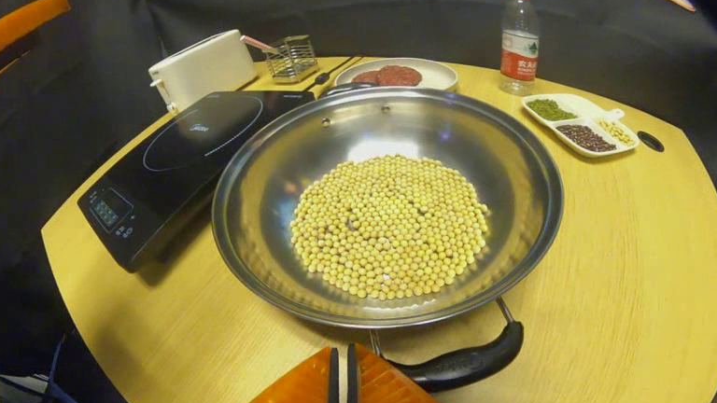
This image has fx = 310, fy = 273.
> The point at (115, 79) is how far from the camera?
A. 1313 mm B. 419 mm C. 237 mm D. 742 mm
D
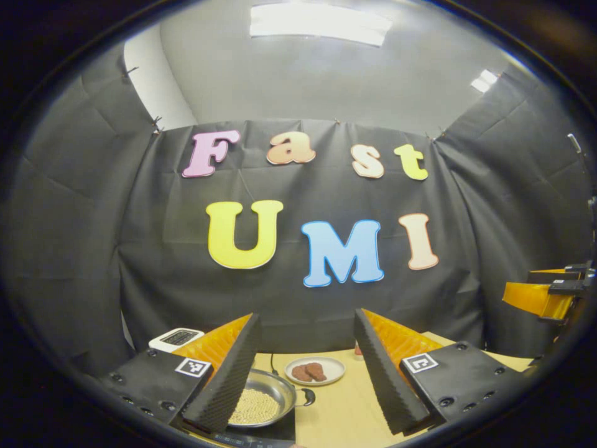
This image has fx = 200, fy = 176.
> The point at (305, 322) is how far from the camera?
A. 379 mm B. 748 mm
B
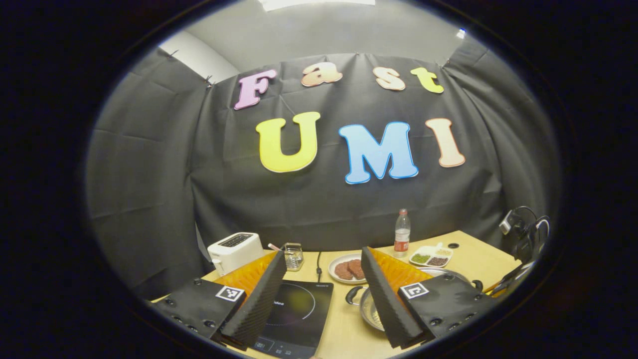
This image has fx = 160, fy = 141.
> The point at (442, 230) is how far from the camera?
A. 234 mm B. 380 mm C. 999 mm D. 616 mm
D
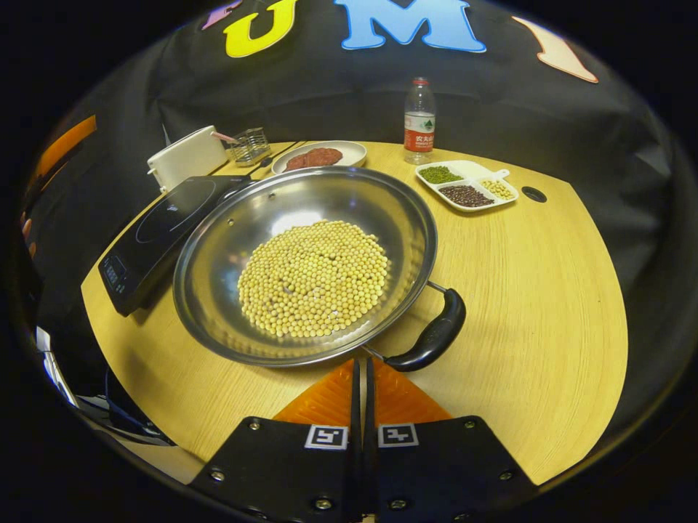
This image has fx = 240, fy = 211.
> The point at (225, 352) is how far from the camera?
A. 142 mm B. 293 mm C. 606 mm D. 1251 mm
A
